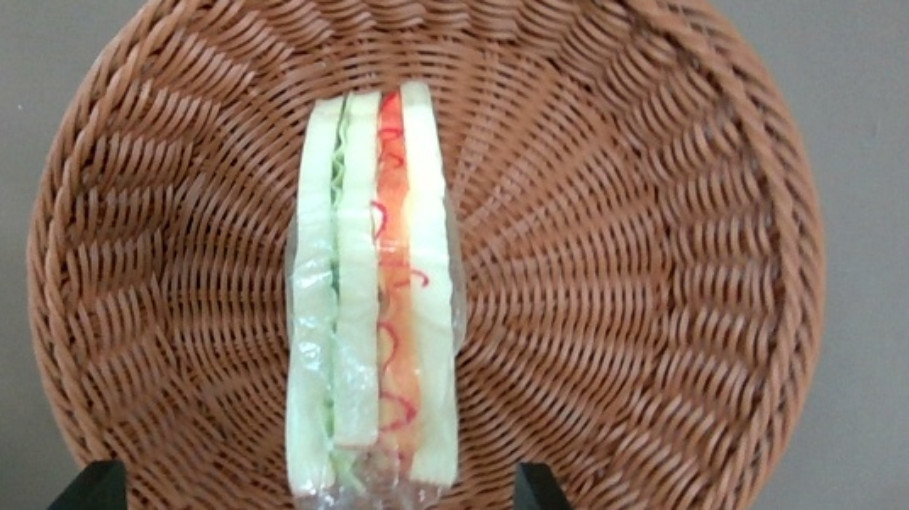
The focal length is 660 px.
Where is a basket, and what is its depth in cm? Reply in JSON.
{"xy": [624, 187], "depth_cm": 27.1}
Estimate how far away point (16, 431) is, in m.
0.319
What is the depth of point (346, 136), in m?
0.237
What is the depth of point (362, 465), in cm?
17.3
